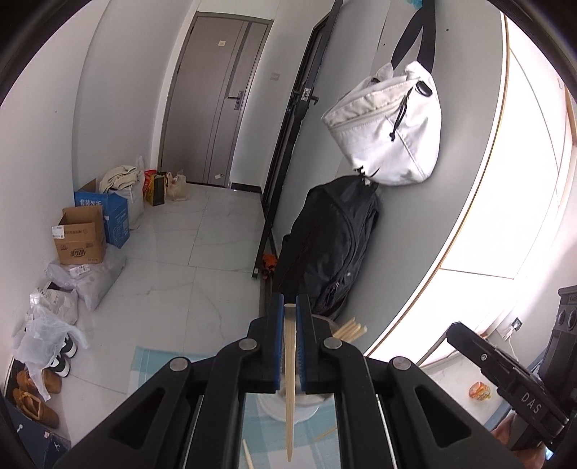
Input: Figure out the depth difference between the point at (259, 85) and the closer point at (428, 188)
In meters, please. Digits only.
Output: 1.438
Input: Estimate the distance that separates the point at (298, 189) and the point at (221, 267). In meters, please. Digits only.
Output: 0.610
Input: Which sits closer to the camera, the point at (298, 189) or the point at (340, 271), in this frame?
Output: point at (340, 271)
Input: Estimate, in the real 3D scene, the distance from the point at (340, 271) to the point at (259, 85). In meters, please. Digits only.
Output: 2.177
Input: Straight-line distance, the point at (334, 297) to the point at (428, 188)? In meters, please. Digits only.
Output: 0.341
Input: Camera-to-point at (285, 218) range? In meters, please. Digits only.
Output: 1.335
